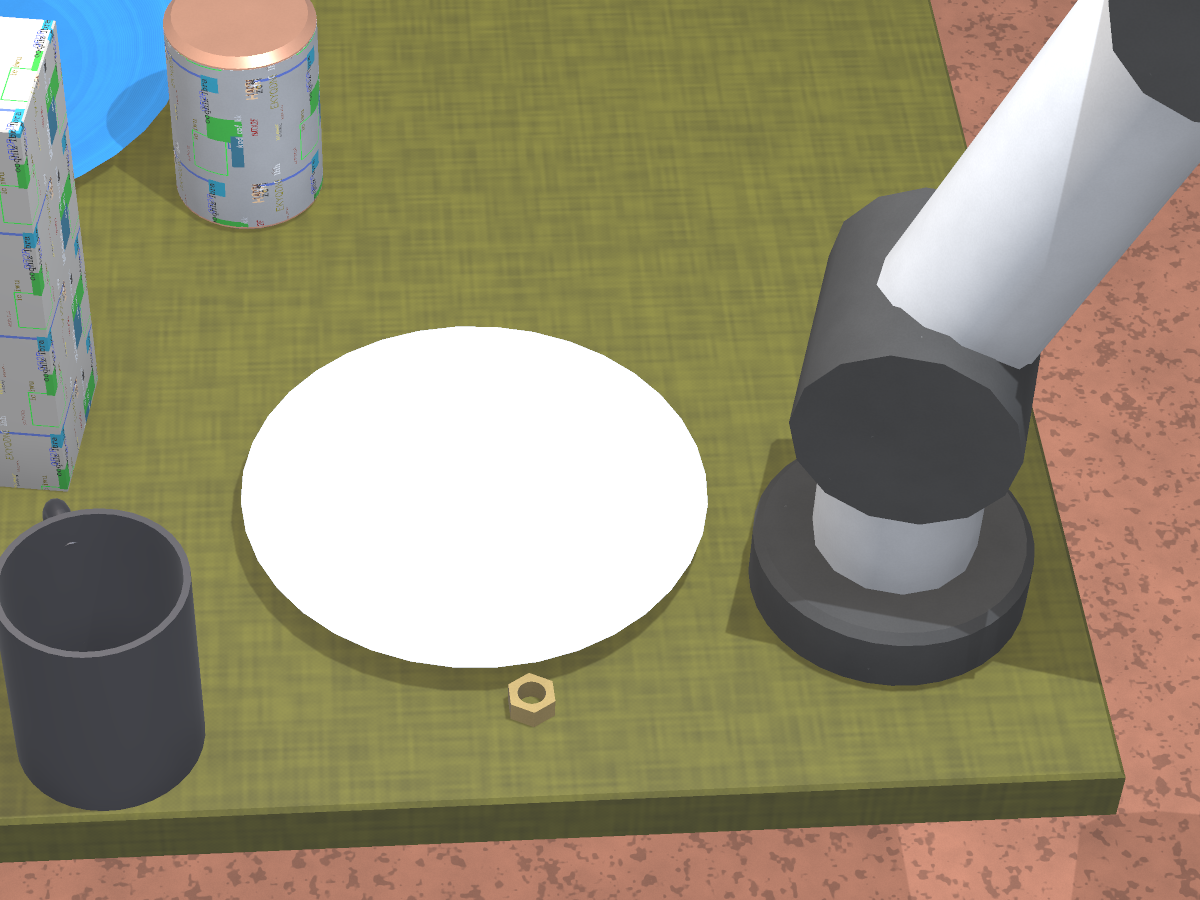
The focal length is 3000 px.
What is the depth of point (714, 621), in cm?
133.9
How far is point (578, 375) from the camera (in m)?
1.424
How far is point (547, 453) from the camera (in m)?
1.401
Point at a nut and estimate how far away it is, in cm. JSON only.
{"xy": [531, 689], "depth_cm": 130.2}
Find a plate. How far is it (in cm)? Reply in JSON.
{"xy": [474, 497], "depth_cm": 138.0}
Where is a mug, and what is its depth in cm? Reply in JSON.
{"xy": [109, 698], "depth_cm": 120.3}
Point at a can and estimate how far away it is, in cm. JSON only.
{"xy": [244, 108], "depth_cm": 144.5}
